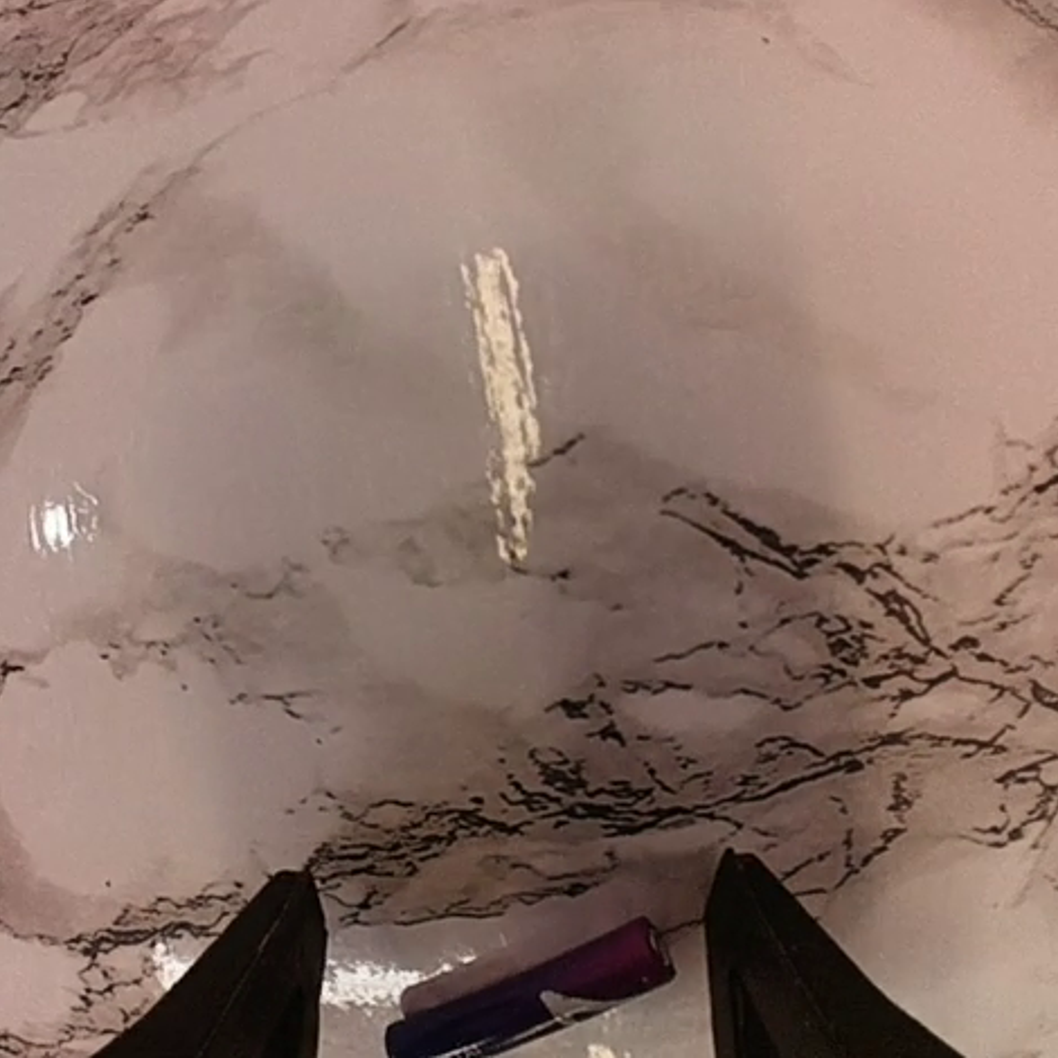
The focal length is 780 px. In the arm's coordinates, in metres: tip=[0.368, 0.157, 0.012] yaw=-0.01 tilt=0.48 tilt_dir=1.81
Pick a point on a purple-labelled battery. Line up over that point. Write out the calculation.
Purple-labelled battery: pixel (620, 966)
Spot straight below the gripper: (521, 882)
Offset right in the picture ≈ 0.014 m
Offset up in the picture ≈ -0.012 m
Picture right, in the arm's axes = (cos(yaw), sin(yaw)) = (cos(-0.01), sin(-0.01)) = (1.000, -0.010)
Picture up, in the arm's axes = (-sin(yaw), cos(yaw)) = (0.010, 1.000)
Move = offset right · picture right + offset up · picture up = 0.014 · (1.000, -0.010) + (-0.012) · (0.010, 1.000) = (0.014, -0.012) m
Target = tip + move = (0.368, 0.157) + (0.014, -0.012) = (0.382, 0.145) m
Distance to move = √(0.014² + (-0.012)²) = 0.018 m
Lined up before the move (within 0.02 m)? 0.018 < 0.02, so yes
